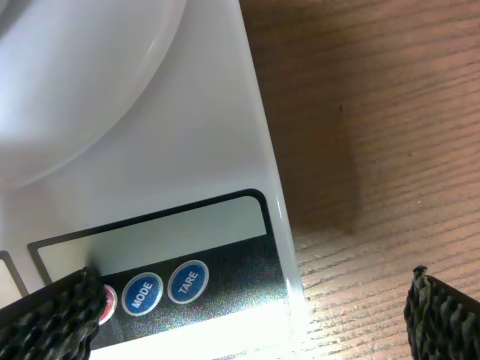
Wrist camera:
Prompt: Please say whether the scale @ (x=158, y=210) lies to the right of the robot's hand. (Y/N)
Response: N

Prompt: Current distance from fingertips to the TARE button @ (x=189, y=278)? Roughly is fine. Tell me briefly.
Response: The Euclidean distance from the gripper fingertips to the TARE button @ (x=189, y=278) is 2 centimeters.

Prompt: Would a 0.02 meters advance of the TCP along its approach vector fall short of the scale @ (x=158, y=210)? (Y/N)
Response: N

